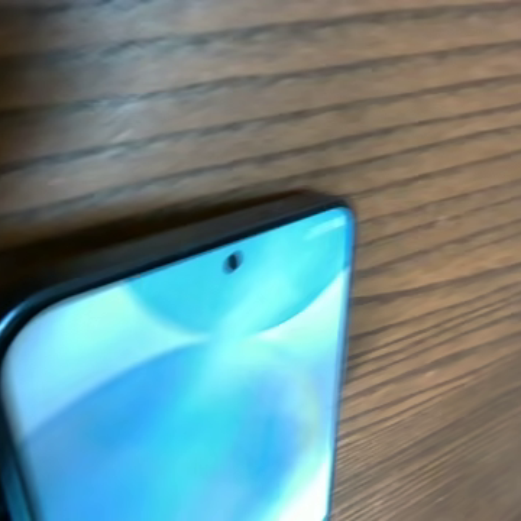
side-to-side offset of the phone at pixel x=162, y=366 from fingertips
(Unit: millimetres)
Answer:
Left: 28 millimetres.
